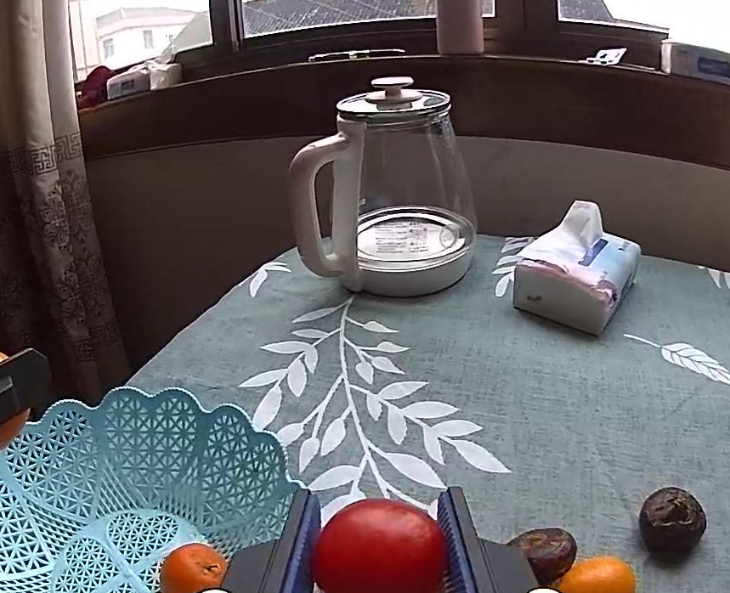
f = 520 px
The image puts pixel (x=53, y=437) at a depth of 29.1 cm.
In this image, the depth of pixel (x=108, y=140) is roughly 93.4 cm.
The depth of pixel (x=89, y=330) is 98.7 cm.
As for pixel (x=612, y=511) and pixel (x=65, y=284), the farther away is pixel (x=65, y=284).
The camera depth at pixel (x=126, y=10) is 94.1 cm.
